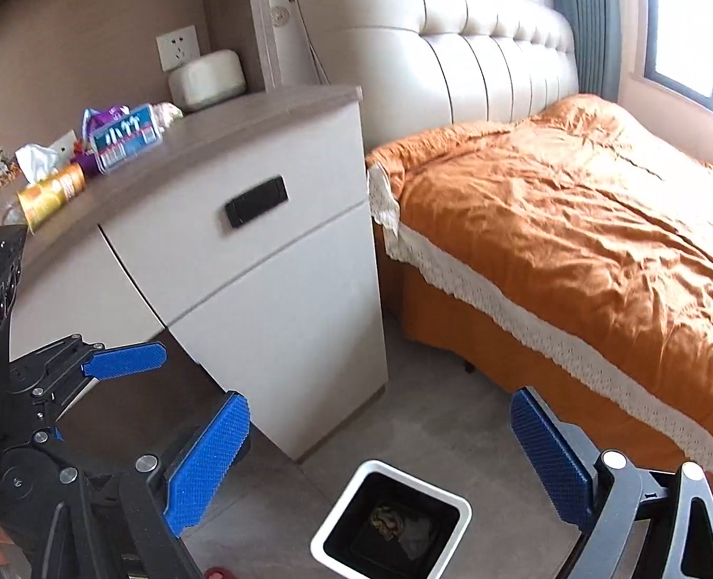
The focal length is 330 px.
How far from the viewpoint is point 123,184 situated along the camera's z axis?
0.222 metres

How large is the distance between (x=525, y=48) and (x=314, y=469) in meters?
1.601

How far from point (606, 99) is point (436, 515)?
87.11 inches

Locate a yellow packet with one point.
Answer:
(53, 196)

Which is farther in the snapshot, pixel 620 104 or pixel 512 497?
pixel 620 104

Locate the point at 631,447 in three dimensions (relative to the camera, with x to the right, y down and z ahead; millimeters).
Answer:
(554, 316, 419)

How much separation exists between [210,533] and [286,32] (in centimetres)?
122.5

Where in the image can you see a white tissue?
(37, 161)

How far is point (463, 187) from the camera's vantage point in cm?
63.2

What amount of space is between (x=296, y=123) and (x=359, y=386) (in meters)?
0.575

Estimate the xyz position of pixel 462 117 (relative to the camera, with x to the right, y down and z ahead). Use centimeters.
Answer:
(27.7, -47.0, 75.9)

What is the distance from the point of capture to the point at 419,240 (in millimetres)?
637

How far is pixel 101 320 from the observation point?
0.868 ft

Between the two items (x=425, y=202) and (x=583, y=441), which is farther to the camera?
(x=425, y=202)

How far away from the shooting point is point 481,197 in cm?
60.1

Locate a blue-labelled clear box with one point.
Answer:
(127, 137)

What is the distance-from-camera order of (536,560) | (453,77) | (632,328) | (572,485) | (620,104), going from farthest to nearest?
1. (620,104)
2. (453,77)
3. (536,560)
4. (632,328)
5. (572,485)

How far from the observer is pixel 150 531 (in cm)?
4.3

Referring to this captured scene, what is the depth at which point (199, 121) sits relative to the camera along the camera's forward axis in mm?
346

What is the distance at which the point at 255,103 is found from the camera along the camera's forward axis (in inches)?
13.86
